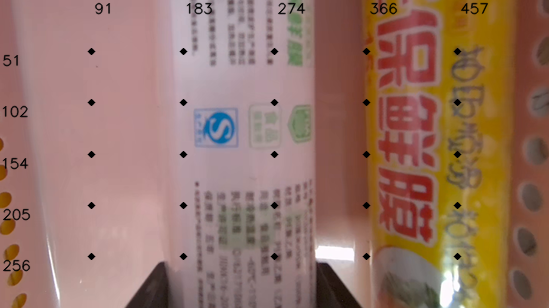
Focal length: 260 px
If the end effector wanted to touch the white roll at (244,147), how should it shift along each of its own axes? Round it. Right: 0 cm, up: 5 cm and forward: 0 cm.
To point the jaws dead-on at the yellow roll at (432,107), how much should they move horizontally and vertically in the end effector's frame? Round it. Right: 6 cm and up: 6 cm.
